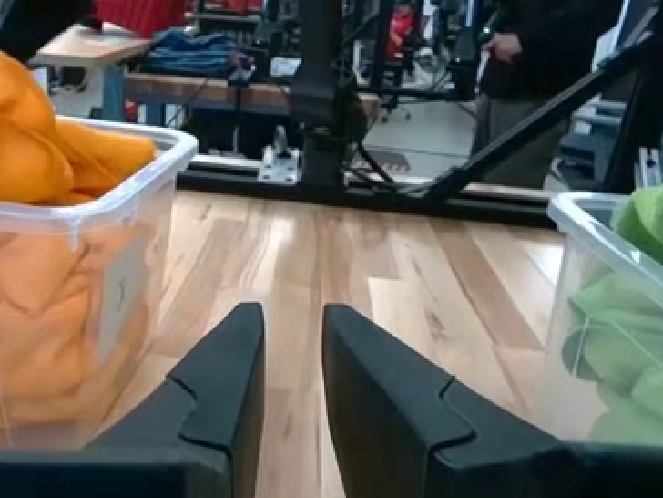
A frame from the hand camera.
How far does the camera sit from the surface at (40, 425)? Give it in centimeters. 31.6 centimeters
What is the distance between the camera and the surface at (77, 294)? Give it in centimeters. 26.7 centimeters
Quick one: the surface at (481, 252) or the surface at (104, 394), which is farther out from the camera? The surface at (481, 252)
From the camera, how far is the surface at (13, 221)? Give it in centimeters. 22.4 centimeters
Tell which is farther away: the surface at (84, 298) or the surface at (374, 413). The surface at (84, 298)
